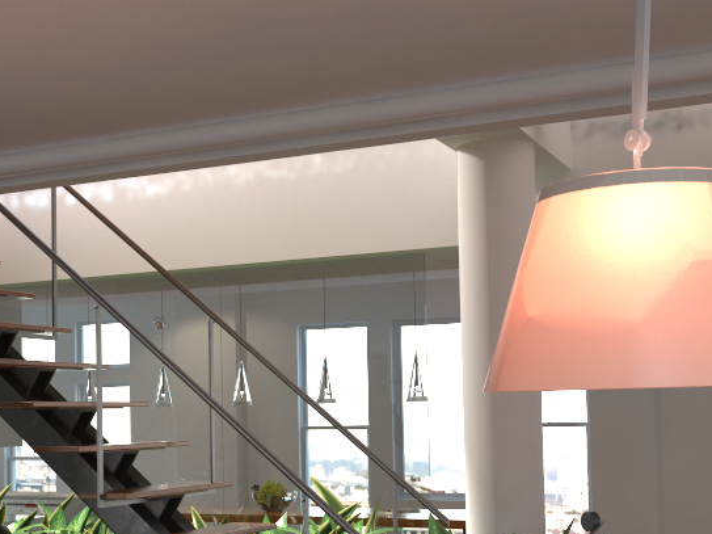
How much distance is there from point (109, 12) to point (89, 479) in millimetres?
2241

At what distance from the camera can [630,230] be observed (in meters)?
1.26

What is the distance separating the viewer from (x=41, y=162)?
150 inches

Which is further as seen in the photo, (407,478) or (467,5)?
(407,478)

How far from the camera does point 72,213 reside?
672 centimetres

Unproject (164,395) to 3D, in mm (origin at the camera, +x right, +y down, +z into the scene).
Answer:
(-1086, 727, 6515)

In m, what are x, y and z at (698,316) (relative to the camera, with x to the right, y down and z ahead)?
(0.35, 0.05, 1.22)

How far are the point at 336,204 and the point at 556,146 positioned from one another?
1255 millimetres

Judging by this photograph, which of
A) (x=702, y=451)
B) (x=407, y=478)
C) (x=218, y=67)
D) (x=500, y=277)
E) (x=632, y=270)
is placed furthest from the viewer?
(x=702, y=451)

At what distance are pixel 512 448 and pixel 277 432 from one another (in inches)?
71.6

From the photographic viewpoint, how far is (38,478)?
6.80 meters

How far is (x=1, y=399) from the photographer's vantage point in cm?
452

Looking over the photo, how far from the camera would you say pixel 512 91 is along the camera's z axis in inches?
126

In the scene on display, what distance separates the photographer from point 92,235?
665cm

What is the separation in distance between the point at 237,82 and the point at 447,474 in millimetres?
7957

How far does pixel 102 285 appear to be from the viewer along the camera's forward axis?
22.2 ft

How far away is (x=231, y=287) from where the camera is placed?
6419 millimetres

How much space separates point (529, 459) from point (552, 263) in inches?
141

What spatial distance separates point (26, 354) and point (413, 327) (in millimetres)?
2486

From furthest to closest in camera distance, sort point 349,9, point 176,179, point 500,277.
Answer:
point 176,179 > point 500,277 > point 349,9

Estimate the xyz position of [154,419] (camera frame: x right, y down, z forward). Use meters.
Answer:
(-1.15, 0.86, 6.53)

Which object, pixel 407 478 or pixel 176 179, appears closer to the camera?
pixel 407 478

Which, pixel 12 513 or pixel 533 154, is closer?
pixel 533 154
